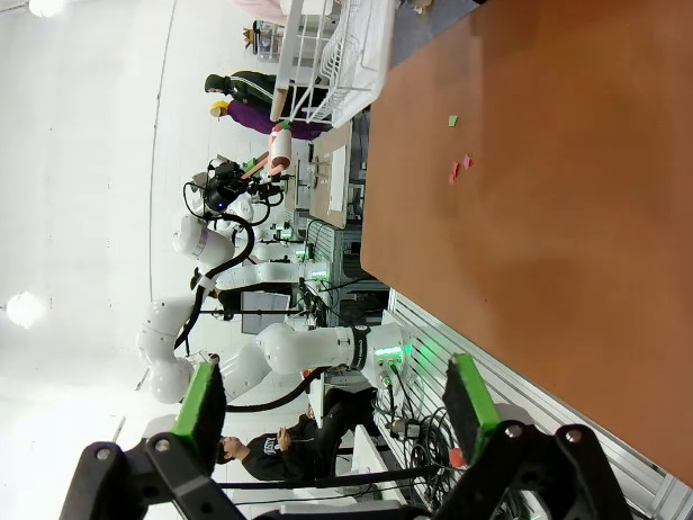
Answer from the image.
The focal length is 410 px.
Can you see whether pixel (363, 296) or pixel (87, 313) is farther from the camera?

pixel (87, 313)

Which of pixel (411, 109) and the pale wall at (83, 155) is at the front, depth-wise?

pixel (411, 109)

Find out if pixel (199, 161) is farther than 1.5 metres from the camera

yep

